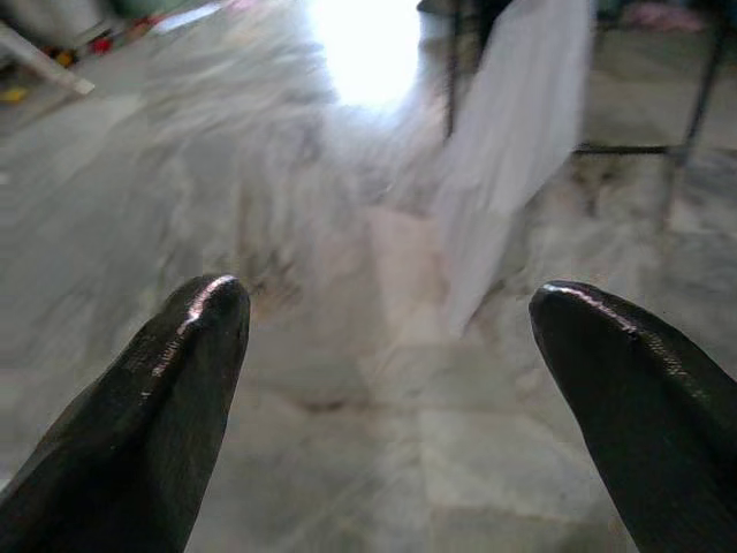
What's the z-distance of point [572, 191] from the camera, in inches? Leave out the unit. 43.2
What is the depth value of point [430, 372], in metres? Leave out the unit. 0.852
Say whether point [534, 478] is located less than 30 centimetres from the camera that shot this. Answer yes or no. No.
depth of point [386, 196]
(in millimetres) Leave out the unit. 1140
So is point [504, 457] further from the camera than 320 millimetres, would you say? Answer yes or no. Yes.
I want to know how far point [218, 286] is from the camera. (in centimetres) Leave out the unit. 8.8
